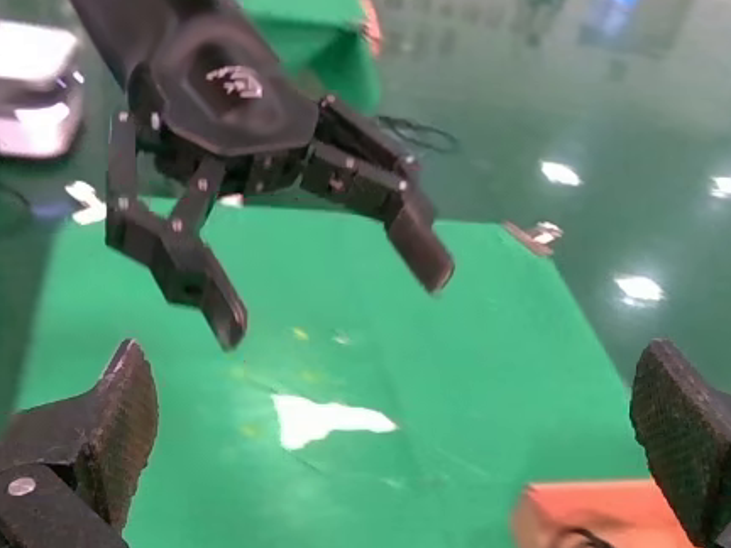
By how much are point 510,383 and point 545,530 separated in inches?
12.57

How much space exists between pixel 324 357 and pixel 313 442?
0.167 metres

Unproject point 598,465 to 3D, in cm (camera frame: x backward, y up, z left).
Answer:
(-100.9, -26.5, -31.9)

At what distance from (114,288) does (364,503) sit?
0.516 m

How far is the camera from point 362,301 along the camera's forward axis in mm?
1199

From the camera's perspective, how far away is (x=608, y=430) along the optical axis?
1074 mm

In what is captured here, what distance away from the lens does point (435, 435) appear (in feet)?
3.244

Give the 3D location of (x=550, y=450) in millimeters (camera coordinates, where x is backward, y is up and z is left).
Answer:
(-1009, -244, -254)

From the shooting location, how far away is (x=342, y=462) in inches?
36.17

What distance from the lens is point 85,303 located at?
1070mm

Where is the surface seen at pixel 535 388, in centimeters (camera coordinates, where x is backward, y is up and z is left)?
(-111.1, -17.3, -25.5)

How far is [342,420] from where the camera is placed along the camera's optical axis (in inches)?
38.48

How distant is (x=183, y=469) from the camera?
86.1 centimetres

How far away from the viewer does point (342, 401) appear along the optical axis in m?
1.009

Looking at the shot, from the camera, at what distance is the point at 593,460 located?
3.325 feet
